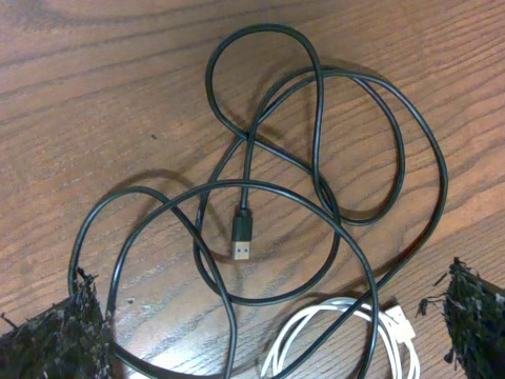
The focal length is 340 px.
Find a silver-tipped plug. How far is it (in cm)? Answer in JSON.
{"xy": [242, 237], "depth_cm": 24.5}
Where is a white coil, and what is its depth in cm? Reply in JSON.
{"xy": [351, 336], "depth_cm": 25.2}
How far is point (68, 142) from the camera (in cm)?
24.0
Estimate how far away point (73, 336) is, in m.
0.08
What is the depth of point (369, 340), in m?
0.25
